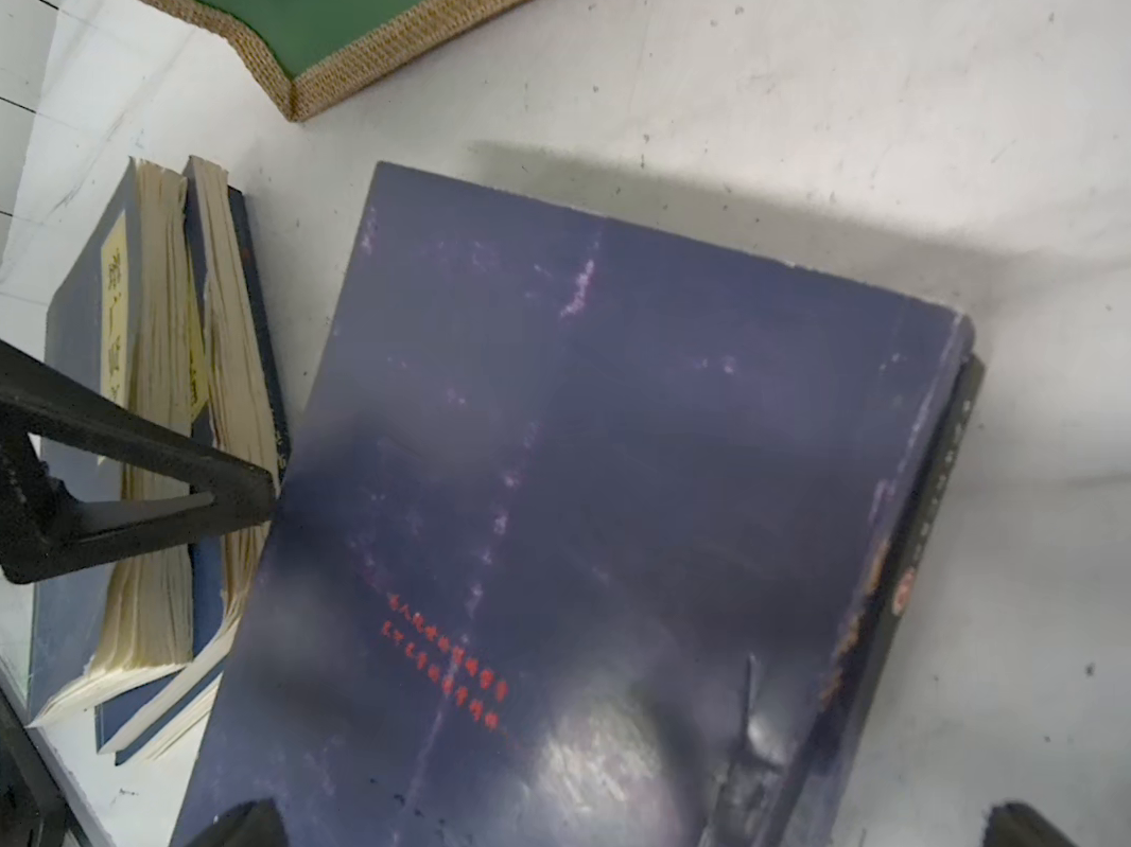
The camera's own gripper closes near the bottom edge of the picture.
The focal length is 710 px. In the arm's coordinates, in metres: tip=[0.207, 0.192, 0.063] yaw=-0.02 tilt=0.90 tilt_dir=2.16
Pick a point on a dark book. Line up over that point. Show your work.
Dark book: pixel (620, 451)
Going straight down, the gripper lands at: (725, 802)
Offset right in the image ≈ -0.019 m
Offset up in the image ≈ 0.056 m
Image right, in the arm's axes = (cos(yaw), sin(yaw)) = (cos(-0.02), sin(-0.02)) = (1.000, -0.020)
Image up, in the arm's axes = (-sin(yaw), cos(yaw)) = (0.020, 1.000)
Move = offset right * image right + offset up * image up = -0.019 * (1.000, -0.020) + 0.056 * (0.020, 1.000) = (-0.018, 0.056) m
New position = tip + move = (0.207, 0.192) + (-0.018, 0.056) = (0.189, 0.248) m
Distance to move = sqrt((-0.018)^2 + 0.056^2) = 0.059 m
Lined up before moving (within 0.02 m)? 0.059 >= 0.02, so no
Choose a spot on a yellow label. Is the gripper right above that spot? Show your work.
Yellow label: pixel (118, 239)
Going straight down, the gripper lands at: (725, 802)
Offset right in the image ≈ -0.260 m
Offset up in the image ≈ 0.162 m
Image right, in the arm's axes = (cos(yaw), sin(yaw)) = (cos(-0.02), sin(-0.02)) = (1.000, -0.020)
Image up, in the arm's axes = (-sin(yaw), cos(yaw)) = (0.020, 1.000)
Move = offset right * image right + offset up * image up = -0.260 * (1.000, -0.020) + 0.162 * (0.020, 1.000) = (-0.257, 0.167) m
New position = tip + move = (0.207, 0.192) + (-0.257, 0.167) = (-0.050, 0.359) m
Distance to move = sqrt((-0.257)^2 + 0.167^2) = 0.306 m
Lined up (within 0.02 m)? 0.306 >= 0.02, so no
